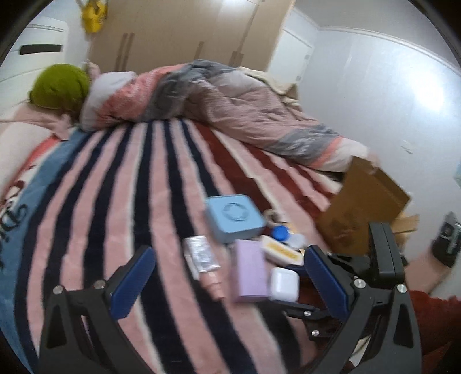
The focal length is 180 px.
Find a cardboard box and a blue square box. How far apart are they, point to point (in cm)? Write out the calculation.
Cardboard box: pixel (368, 196), depth ≈ 24.1 cm
Blue square box: pixel (232, 216), depth ≈ 27.5 cm
Gap in the image plane ≈ 24.3 cm
Depth gap = 27.5 − 24.1 = 3.4 cm
Straight-line distance = √(gap in the image plane² + depth gap²) = √(24.3² + 3.4²) = 24.5 cm
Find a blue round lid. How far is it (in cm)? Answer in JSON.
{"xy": [281, 234], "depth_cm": 29.7}
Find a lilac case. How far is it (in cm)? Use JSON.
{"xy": [248, 272], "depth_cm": 20.5}
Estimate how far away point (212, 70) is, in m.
0.648
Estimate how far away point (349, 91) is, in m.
1.737
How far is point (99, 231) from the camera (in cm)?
20.2
